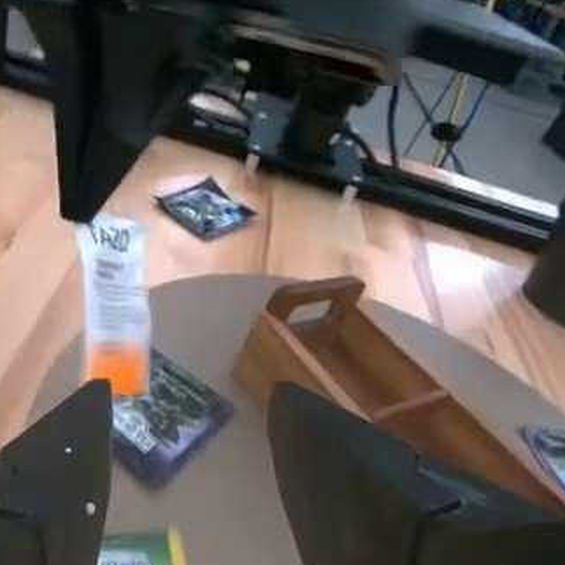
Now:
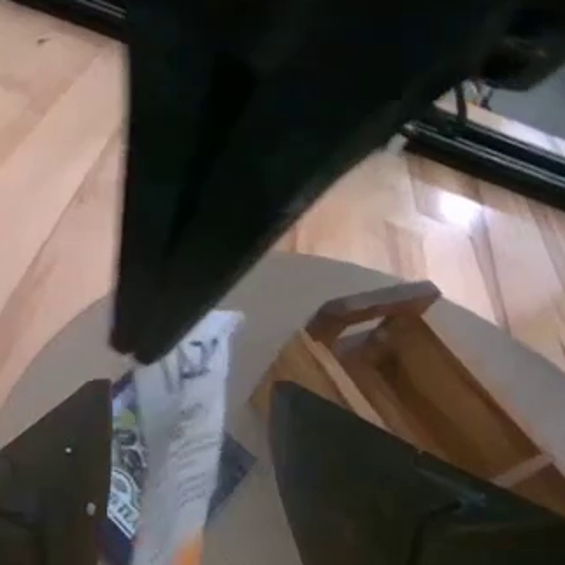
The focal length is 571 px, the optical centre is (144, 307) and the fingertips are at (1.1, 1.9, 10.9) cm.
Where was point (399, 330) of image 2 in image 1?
[339, 316]
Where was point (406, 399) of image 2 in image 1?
[358, 373]
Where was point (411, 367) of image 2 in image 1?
[353, 345]
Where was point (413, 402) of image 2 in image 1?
[363, 375]
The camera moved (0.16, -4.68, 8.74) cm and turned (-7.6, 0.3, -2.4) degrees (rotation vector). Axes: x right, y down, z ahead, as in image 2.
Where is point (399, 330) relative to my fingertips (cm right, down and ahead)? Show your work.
Same point in image 1: (339, 316)
Lens distortion: small
Without the rotation = (339, 316) rotated by (7.6, -0.3, 2.4) degrees = (338, 248)
Shift in y = 248 - 330 = -82 px
Pixels from centre = 248 - 307 = -59 px
Depth = (focal length * move down - pixels from centre * move ahead) / shift = (571 * (-4.68) - (-59) * 8.74) / (-82) = (-2672.28 - (-515.66)) / (-82) = -2156.62 / (-82) = 26.3 cm
Right of the camera = (x - centre x) * depth / focal length = (399 - 144) * 26.3 / 571 = 11.7 cm
Down from the camera = (y - centre y) * depth / focal length = (330 - 307) * 26.3 / 571 = 1.1 cm
From the fingertips = (right, down, depth) - fingertips = (11.7, 1.1, 26.3) - (1.1, 1.9, 10.9) = (10.6, -0.8, 15.4) cm
Between the fingers? no
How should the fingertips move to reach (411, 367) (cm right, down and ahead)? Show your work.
Same point in image 1: (353, 345)
Lens distortion: small
Without the rotation = (353, 345) rotated by (7.6, -0.3, 2.4) degrees = (349, 278)
Shift in y = 278 - 367 = -89 px
Pixels from centre = 278 - 307 = -29 px
Depth = (focal length * move down - pixels from centre * move ahead) / shift = (571 * (-4.68) - (-29) * 8.74) / (-89) = (-2672.28 - (-253.46)) / (-89) = -2418.82 / (-89) = 27.2 cm
Right of the camera = (x - centre x) * depth / focal length = (411 - 144) * 27.2 / 571 = 12.7 cm
Down from the camera = (y - centre y) * depth / focal length = (367 - 307) * 27.2 / 571 = 2.9 cm
From the fingertips = (right, down, depth) - fingertips = (12.7, 2.9, 27.2) - (1.1, 1.9, 10.9) = (11.6, 1.0, 16.3) cm
Between the fingers? no
